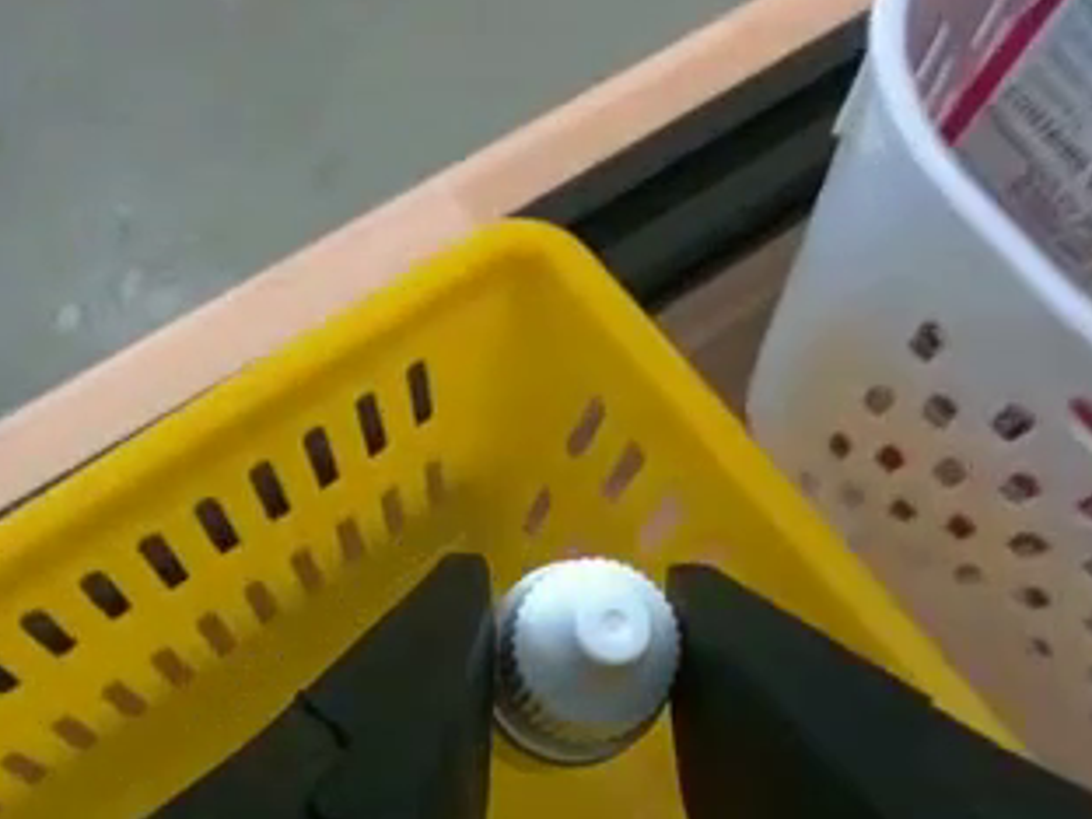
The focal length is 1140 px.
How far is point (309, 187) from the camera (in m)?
1.177
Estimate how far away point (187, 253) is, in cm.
114.2
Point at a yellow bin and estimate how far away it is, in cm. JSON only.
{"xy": [225, 558], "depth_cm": 13.6}
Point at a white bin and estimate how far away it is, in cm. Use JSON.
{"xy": [1027, 365], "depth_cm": 10.2}
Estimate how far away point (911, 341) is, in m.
0.118
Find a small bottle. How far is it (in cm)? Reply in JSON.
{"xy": [579, 649], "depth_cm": 9.1}
